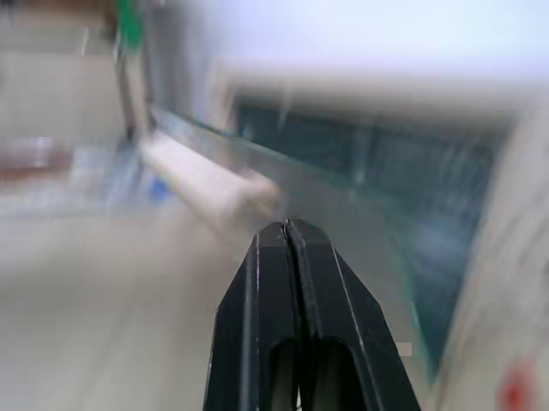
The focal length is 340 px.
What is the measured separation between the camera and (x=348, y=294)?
0.07 m

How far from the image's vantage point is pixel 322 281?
66 millimetres

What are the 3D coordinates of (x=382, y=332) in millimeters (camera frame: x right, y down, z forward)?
(20, 23, 61)

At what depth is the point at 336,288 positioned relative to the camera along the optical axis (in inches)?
2.58

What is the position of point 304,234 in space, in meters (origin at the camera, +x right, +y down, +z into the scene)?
(0.008, 0.007, 0.080)

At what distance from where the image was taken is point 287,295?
63 mm

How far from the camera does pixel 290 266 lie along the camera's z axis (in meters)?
0.07

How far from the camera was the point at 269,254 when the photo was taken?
0.07 metres

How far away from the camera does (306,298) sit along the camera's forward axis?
6.3 centimetres

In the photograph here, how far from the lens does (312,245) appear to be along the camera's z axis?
0.07 metres

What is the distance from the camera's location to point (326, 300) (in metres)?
0.06
